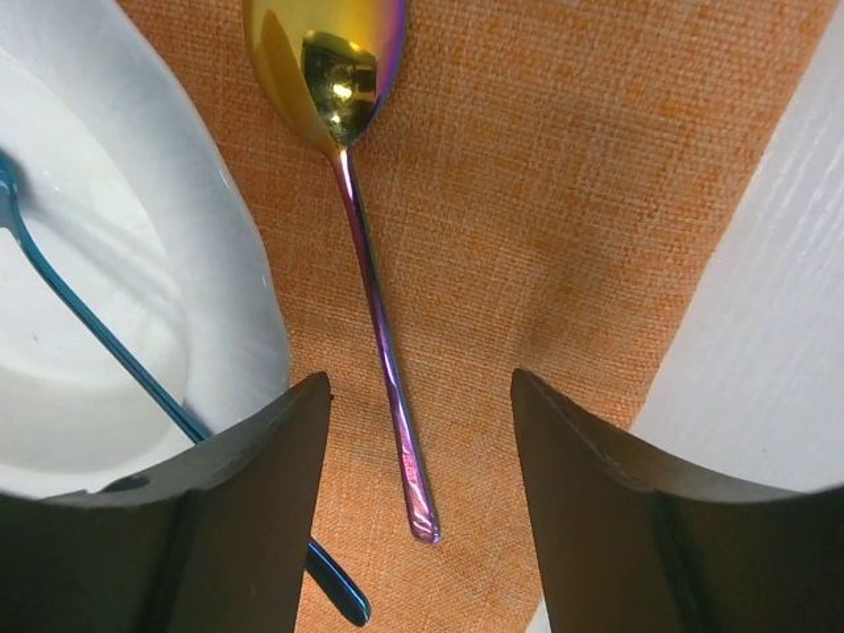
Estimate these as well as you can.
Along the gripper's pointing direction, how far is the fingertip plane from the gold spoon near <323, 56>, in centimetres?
4.4 cm.
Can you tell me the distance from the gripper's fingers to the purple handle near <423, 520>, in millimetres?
72 mm.
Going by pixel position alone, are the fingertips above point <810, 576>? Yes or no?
Yes.
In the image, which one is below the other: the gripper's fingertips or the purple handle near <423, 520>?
The purple handle near <423, 520>.
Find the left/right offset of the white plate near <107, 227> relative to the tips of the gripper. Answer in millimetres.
93 mm to the left.
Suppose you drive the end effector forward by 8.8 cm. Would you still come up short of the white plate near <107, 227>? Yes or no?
No.
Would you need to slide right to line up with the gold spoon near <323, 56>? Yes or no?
No.
